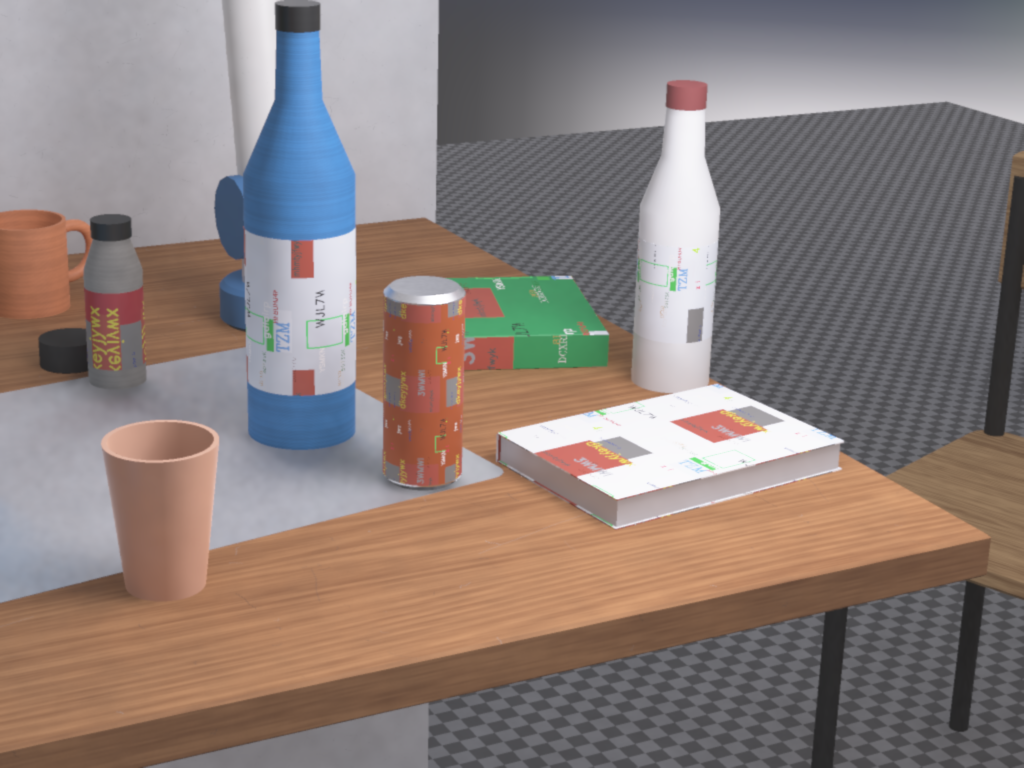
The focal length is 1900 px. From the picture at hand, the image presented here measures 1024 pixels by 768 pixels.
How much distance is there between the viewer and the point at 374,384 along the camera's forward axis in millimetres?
1449

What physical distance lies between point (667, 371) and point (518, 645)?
42.4cm

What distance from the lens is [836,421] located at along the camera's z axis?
395.6cm

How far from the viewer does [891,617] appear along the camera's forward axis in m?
3.107

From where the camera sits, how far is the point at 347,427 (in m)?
1.334

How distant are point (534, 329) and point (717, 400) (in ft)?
0.613

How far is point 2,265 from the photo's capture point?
5.124 feet

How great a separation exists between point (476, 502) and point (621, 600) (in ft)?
0.538

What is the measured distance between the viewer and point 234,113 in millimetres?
1532

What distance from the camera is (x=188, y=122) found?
1.773 metres

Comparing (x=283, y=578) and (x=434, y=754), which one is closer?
(x=283, y=578)

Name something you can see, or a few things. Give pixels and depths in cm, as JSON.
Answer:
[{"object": "bottle", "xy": [677, 253], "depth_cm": 141.1}, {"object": "cap", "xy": [63, 351], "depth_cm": 144.6}]

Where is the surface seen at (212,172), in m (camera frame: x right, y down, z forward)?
(-0.283, -0.200, 1.800)

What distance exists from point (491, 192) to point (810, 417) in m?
1.982

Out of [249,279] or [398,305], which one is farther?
[249,279]

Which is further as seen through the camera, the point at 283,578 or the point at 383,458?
the point at 383,458

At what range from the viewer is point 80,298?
163.3 cm

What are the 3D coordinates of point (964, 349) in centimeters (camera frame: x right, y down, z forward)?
(105.2, -8.0, 442.8)
